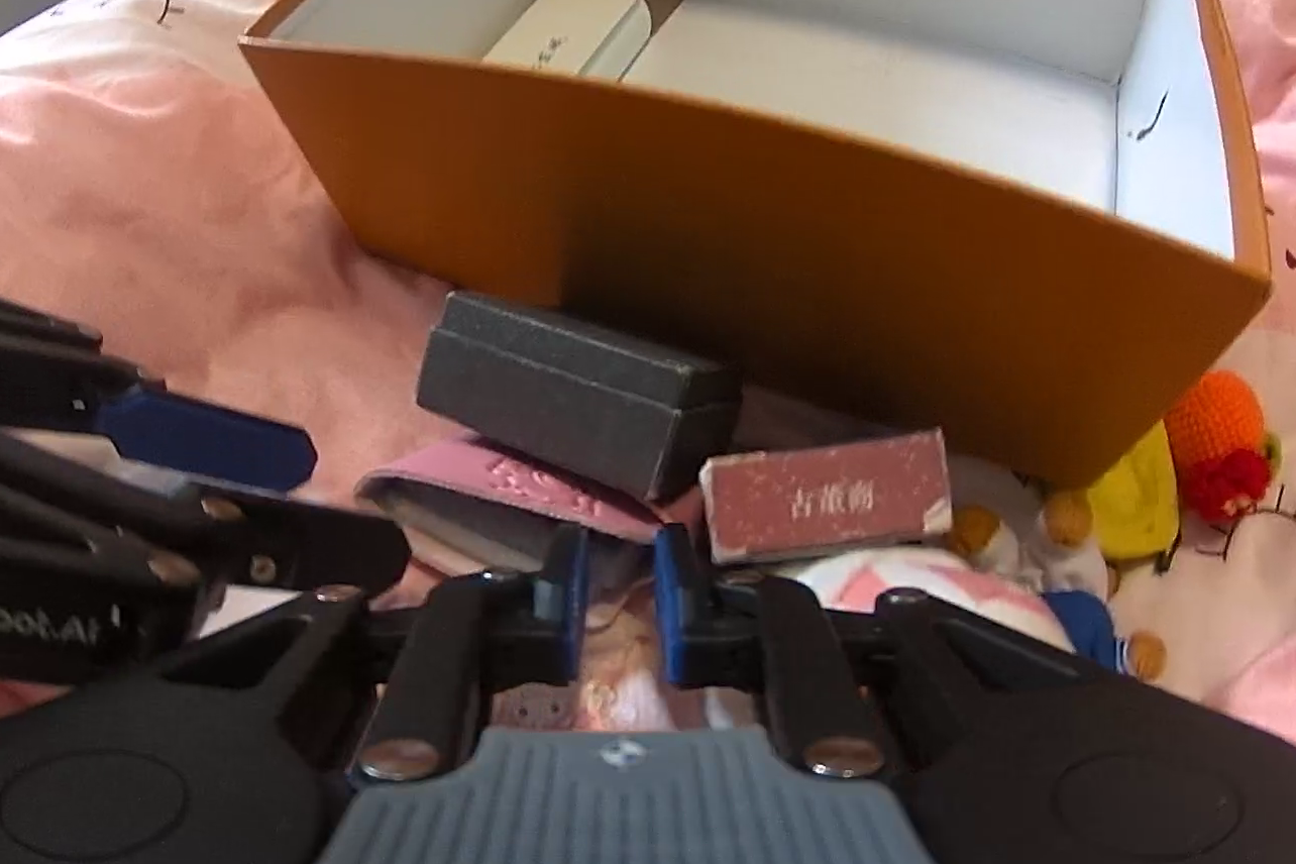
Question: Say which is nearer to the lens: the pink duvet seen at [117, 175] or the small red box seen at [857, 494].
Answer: the small red box

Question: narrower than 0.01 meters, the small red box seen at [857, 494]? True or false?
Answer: false

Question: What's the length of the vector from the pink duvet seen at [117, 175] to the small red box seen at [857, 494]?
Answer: 27.6 centimeters

